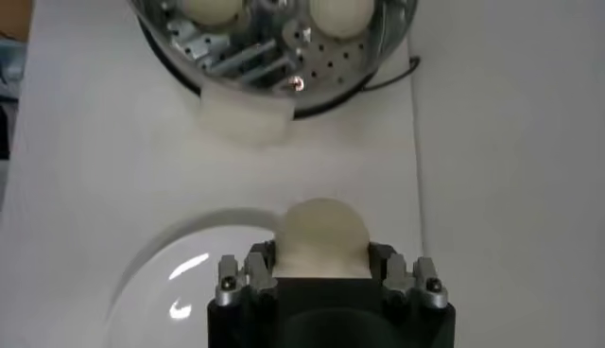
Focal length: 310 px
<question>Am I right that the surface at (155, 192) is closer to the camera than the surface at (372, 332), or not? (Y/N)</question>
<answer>N</answer>
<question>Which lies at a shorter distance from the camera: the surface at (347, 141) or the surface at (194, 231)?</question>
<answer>It's the surface at (194, 231).</answer>
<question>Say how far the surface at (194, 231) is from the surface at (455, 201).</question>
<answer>Around 15.0 in.</answer>
